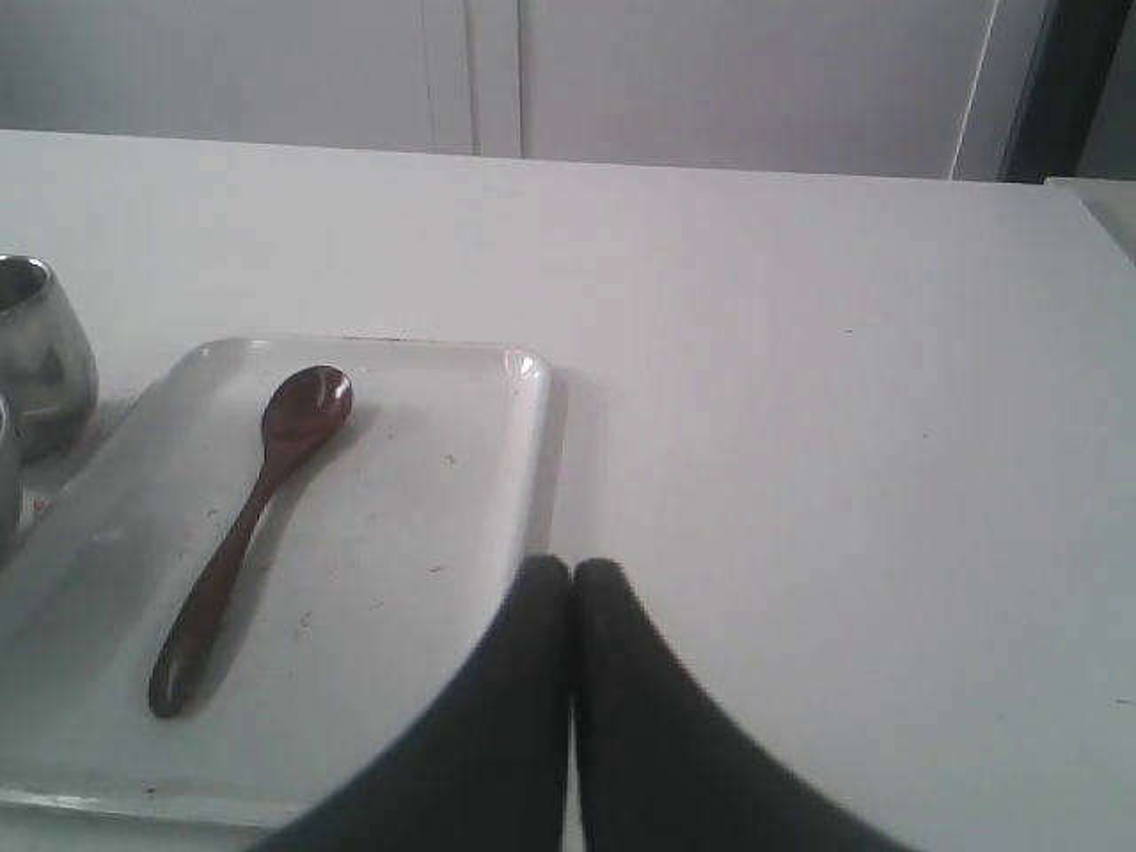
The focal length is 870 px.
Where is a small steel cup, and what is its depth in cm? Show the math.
Location: (36, 355)
Endpoints: (49, 268), (49, 455)
Size in the image = 455 - 268 = 187 px
Real size ≈ 8.7 cm
Distance = focal length * real size / size in the image = 870 * 8.7 / 187 = 40.5 cm
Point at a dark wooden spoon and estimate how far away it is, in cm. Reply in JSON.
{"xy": [251, 519], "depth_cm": 37.1}
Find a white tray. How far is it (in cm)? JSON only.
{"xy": [428, 552], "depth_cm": 36.2}
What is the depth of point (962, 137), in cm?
102.4
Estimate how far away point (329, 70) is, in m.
1.062
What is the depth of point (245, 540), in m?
0.360
